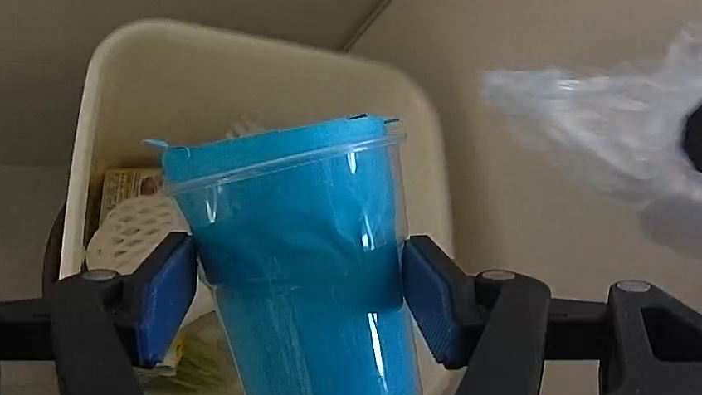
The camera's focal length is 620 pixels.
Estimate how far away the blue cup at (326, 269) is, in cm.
13.4
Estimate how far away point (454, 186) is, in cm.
42.2
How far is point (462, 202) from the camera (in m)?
0.412
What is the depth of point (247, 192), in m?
0.124
